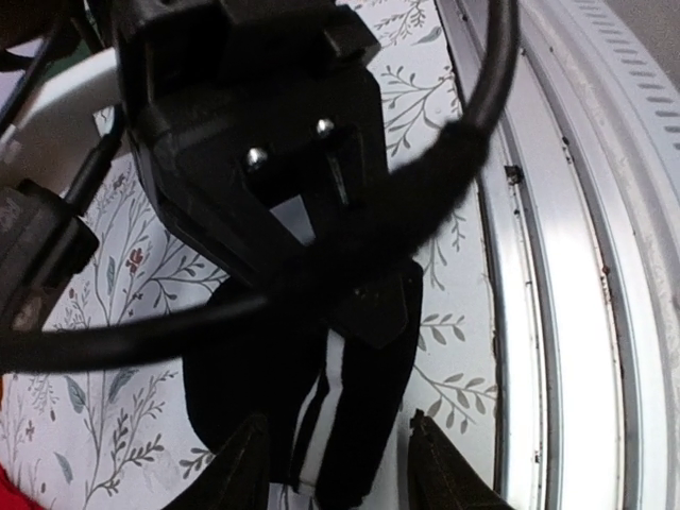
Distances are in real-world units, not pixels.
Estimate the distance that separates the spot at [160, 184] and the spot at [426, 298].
0.095 m.
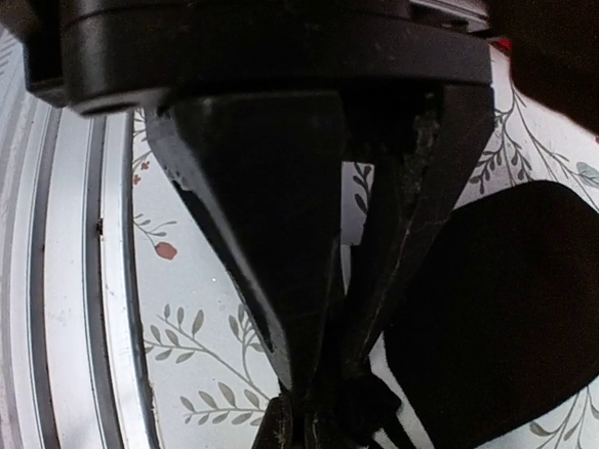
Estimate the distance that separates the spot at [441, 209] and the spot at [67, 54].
0.064 m.
